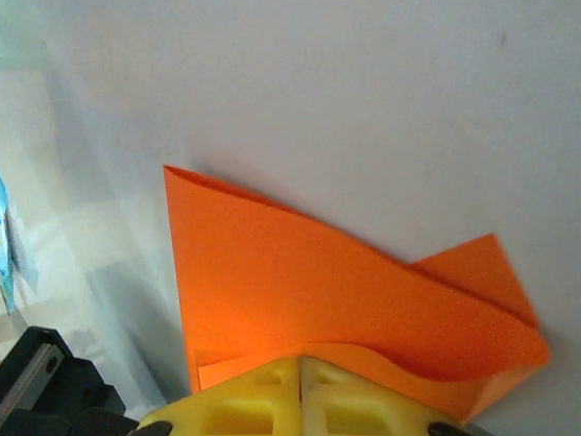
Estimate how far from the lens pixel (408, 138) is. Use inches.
It's about 2.4 in away.
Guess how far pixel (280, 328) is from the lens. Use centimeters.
The camera is 9.5 cm from pixel (280, 328).
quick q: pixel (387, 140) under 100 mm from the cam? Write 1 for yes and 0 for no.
1
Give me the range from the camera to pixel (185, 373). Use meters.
0.154 m, roughly.
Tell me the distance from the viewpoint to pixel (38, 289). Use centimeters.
It's about 37.0 cm away.
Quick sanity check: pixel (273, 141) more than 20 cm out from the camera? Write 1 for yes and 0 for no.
0
